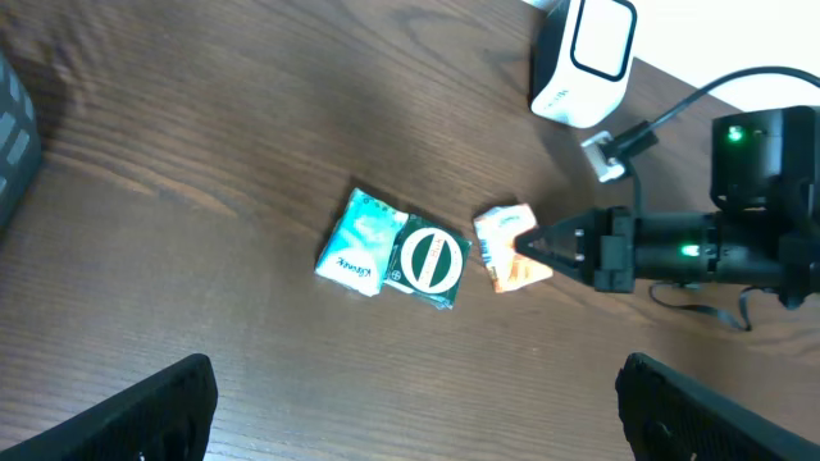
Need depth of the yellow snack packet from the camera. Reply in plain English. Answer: 395mm, roughly.
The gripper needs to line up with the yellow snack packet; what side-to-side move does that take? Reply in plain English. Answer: About 87mm to the right, I think.
